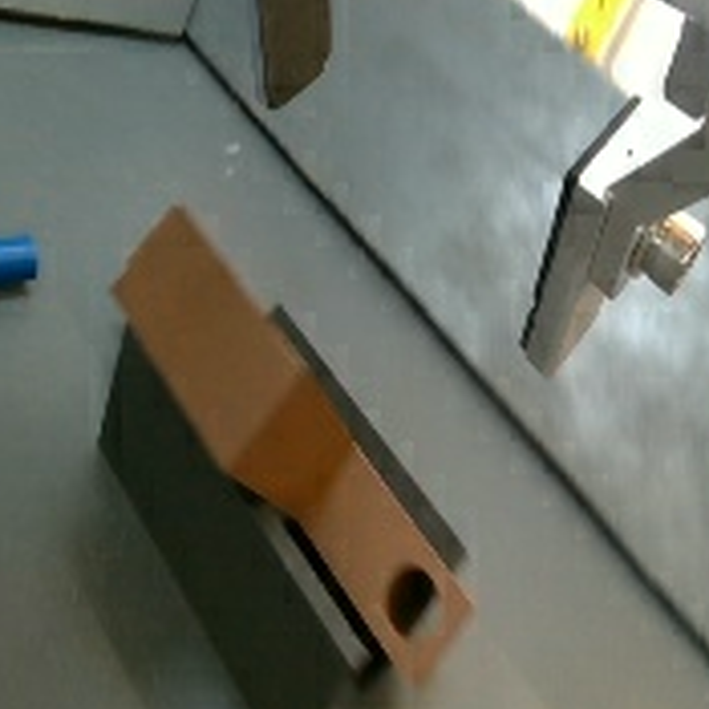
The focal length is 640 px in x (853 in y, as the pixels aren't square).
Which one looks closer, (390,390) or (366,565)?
(366,565)

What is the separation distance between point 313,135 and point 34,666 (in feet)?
1.155

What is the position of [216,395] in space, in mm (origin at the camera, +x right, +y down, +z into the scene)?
(-38, 8, 178)

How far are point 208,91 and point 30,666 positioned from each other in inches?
14.86

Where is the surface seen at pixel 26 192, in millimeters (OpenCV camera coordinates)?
(-167, -62, 322)

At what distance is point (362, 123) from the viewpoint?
1.555ft

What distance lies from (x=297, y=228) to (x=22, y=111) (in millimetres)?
172

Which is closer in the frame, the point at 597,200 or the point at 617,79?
the point at 597,200

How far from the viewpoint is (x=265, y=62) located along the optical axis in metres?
0.146

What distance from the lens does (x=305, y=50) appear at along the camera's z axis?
0.505ft

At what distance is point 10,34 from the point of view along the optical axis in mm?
410

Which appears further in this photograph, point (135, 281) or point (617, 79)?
point (617, 79)

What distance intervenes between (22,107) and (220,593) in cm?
26.8

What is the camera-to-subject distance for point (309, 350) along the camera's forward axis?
0.933 ft

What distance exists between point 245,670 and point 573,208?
6.39 inches

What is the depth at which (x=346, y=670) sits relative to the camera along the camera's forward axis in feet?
0.604

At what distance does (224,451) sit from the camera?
17.3cm

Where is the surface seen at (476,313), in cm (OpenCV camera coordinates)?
(8.0, -2.0, 41.7)

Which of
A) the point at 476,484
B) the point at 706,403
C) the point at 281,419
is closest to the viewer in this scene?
the point at 281,419

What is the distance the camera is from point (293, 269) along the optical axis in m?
0.394

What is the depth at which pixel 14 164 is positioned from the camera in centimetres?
33.1

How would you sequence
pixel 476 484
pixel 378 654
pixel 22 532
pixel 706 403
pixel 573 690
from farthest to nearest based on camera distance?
pixel 706 403
pixel 476 484
pixel 573 690
pixel 378 654
pixel 22 532

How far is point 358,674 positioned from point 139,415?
0.350 ft
